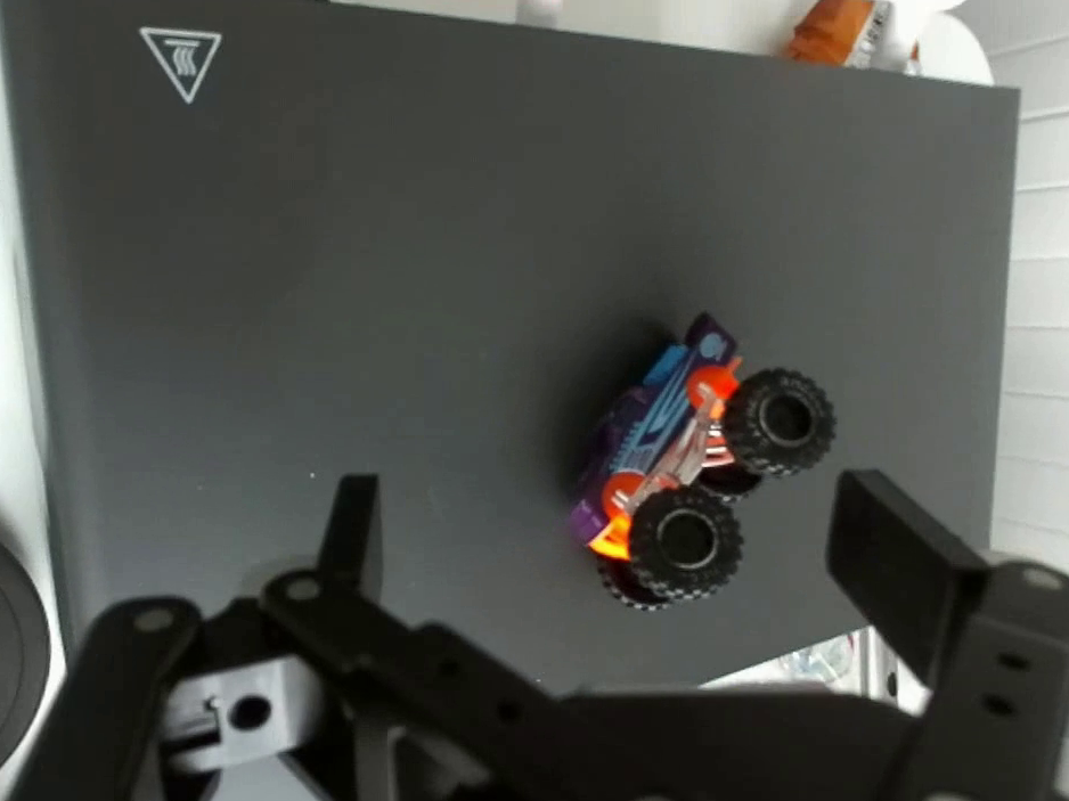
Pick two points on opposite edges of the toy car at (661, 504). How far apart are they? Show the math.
True size ≈ 7.1 cm
Endpoints: (604, 580), (764, 370)
Size in pixels = sqrt((764 - 604)^2 + (580 - 370)^2) = 264 px
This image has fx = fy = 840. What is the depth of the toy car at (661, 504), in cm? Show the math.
Distance from the camera = focal length * true size / size in pixels = 840 * 7.1 / 264 = 22.6 cm
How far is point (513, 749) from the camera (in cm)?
7.9
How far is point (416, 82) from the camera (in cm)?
20.1
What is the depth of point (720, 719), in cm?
9.2
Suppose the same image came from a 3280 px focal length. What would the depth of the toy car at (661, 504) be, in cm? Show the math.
Distance from the camera = focal length * true size / size in pixels = 3280 * 7.1 / 264 = 88.2 cm
